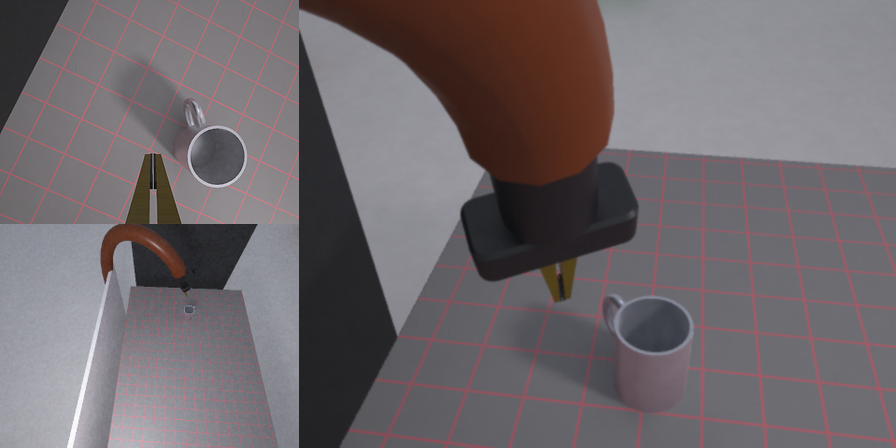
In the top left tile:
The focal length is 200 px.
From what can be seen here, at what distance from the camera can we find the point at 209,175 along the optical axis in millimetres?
245

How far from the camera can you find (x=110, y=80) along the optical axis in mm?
279

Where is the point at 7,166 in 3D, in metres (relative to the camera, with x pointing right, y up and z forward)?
(-0.188, -0.072, 0.264)

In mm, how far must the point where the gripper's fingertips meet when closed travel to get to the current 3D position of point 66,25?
227

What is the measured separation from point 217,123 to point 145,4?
201mm

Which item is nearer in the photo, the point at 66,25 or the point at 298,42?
the point at 66,25

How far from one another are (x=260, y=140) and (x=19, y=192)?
0.345m

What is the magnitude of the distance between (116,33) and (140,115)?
120 millimetres

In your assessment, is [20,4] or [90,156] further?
[20,4]

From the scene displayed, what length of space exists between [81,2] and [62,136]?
0.189 metres

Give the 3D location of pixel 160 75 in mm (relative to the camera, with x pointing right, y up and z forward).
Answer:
(16, 53, 286)

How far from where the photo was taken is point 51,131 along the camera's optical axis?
0.886 ft

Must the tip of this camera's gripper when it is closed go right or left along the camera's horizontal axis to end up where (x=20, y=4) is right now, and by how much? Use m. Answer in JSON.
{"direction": "left", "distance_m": 0.372}

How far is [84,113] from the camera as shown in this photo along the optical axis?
10.82 inches

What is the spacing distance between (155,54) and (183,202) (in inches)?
8.49

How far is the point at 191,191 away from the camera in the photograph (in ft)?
0.937

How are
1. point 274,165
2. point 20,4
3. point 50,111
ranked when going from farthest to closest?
point 20,4, point 274,165, point 50,111

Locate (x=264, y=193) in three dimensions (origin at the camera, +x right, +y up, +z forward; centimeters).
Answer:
(17.0, -12.1, 29.6)

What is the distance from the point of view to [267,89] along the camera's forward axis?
301 mm

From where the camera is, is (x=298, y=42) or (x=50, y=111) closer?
(x=50, y=111)

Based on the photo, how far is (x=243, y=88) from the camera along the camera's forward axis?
0.297 metres

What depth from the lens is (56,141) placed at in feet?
0.887

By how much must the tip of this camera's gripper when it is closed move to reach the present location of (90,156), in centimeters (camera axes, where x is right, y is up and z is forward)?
(-8.4, -2.5, 11.3)

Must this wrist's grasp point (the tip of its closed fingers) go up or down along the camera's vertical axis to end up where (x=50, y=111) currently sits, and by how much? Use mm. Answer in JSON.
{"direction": "up", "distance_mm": 37}

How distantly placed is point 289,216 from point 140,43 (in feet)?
1.109

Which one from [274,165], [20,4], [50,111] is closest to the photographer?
[50,111]

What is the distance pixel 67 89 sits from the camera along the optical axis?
274 mm
